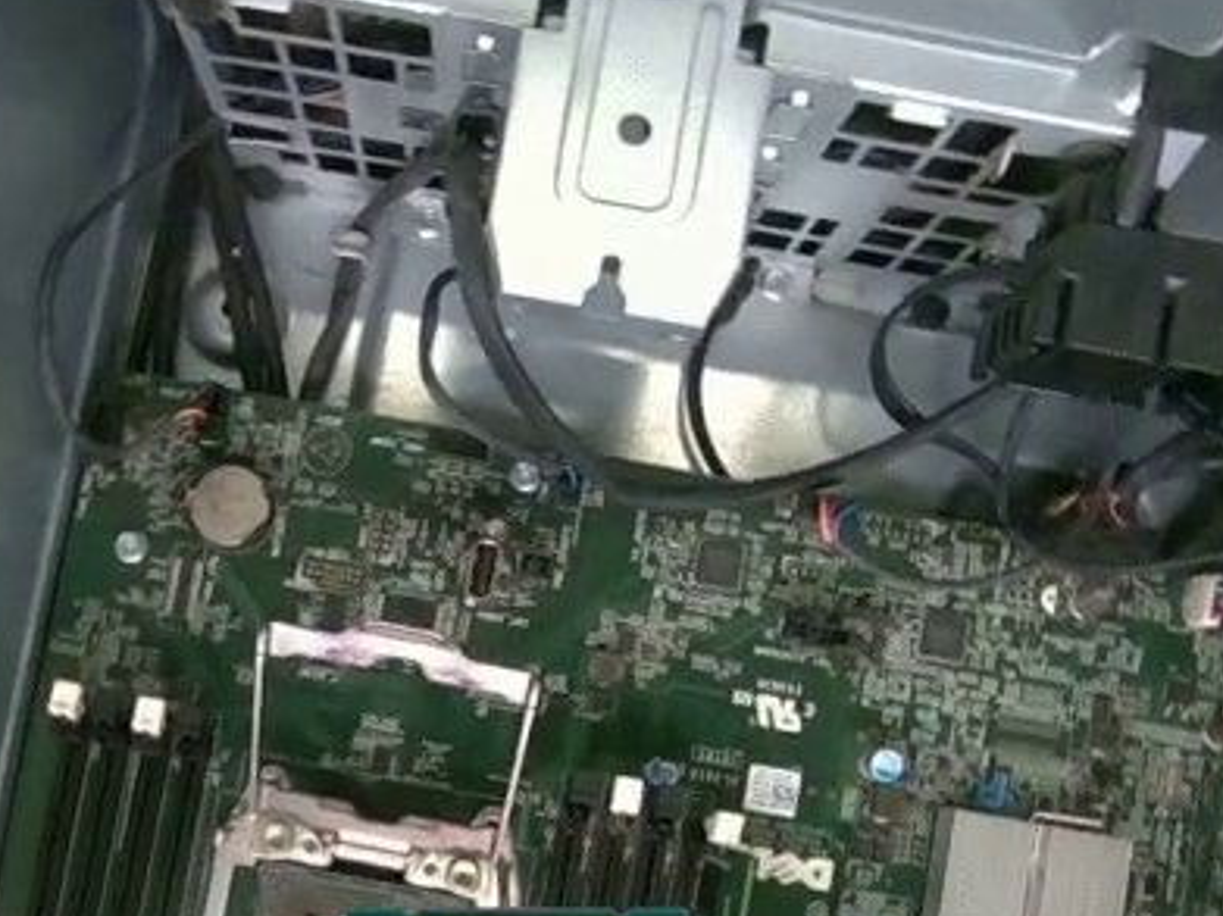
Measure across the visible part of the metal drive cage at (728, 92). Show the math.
Physical size ≈ 19.8 cm
Edges: (208, 92), (1140, 92)
Apparent size = 1140 − 208 = 932 px
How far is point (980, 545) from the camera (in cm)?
31.0
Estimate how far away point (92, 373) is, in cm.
31.1
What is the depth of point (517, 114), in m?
0.235
